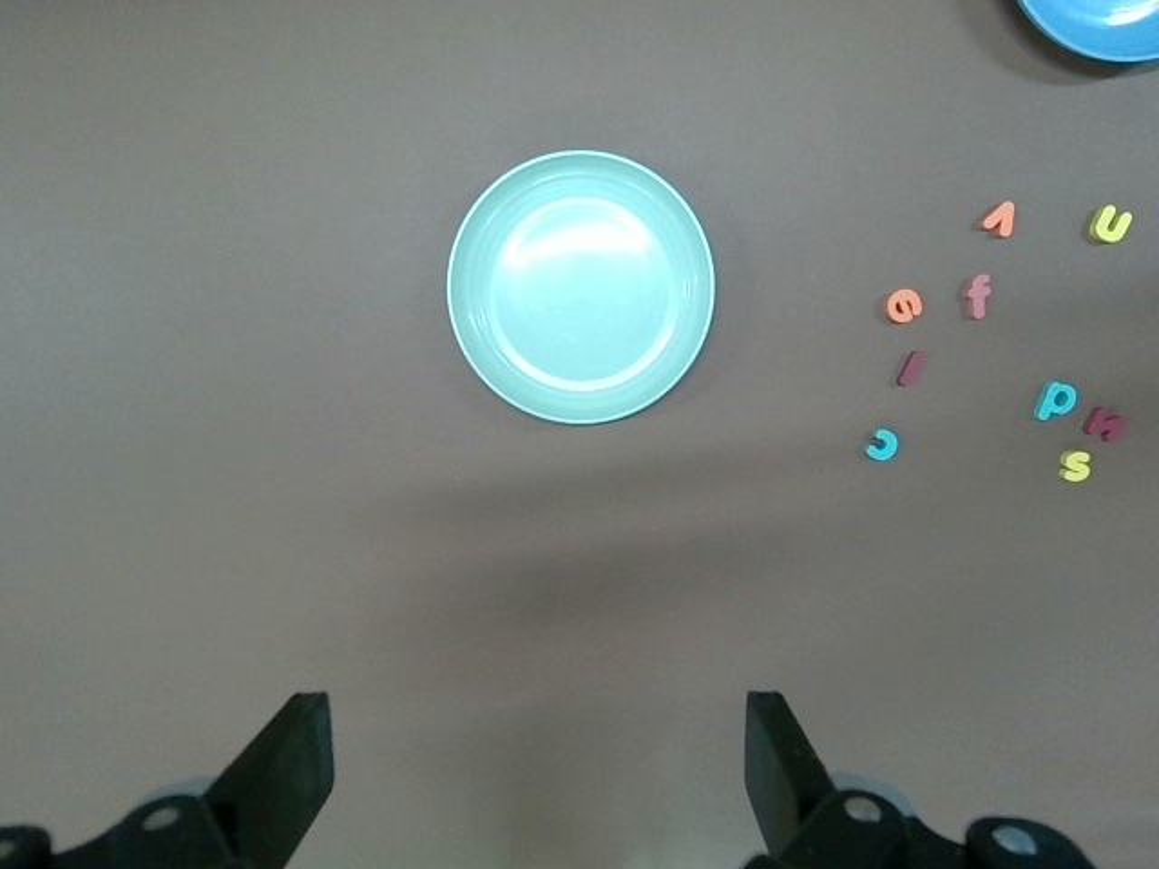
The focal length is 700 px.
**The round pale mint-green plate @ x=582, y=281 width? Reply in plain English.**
In reality, the round pale mint-green plate @ x=582, y=281 is 19.6 cm wide.

